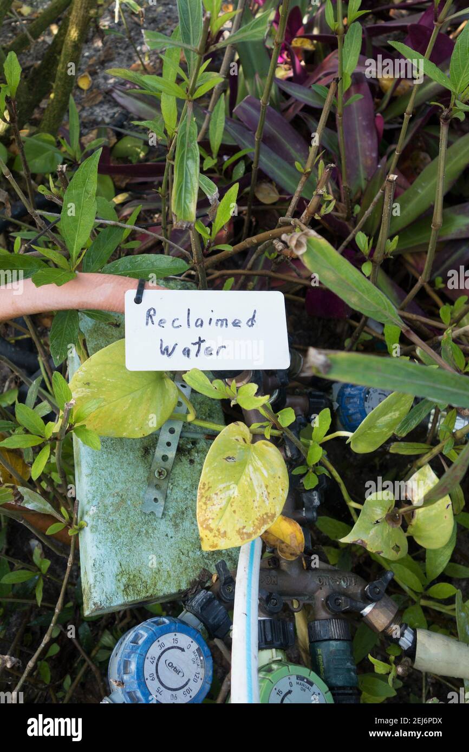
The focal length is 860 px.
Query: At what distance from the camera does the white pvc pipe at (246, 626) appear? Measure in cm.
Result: Approximately 43.9 centimetres.
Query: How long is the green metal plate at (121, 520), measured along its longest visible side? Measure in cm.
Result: About 18.4 centimetres, I think.
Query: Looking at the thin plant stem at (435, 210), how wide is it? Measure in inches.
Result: About 0.2 inches.
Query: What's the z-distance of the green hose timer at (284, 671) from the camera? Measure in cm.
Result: About 45.8 centimetres.
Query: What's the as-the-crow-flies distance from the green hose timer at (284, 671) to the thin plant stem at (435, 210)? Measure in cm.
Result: Around 27.8 centimetres, point to point.
